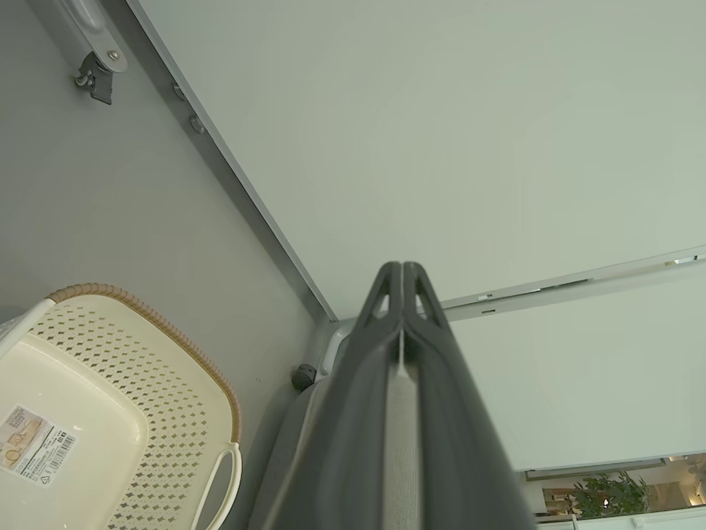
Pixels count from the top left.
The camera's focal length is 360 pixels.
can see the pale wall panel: YES
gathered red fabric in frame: NO
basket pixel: 140,316
